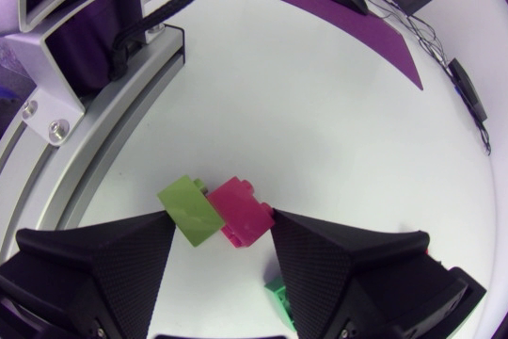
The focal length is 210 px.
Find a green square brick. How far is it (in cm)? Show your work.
Location: (191, 211)
Endpoints: (174, 182), (210, 235)
Size in pixels = √((210 − 174)² + (235 − 182)²) = 64 px
True size ≈ 3.4 cm
Depth = focal length × true size ÷ size in pixels = 210 × 3.4 ÷ 64 = 11.2 cm
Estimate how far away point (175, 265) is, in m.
0.114
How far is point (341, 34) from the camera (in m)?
0.244
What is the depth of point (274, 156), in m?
0.150
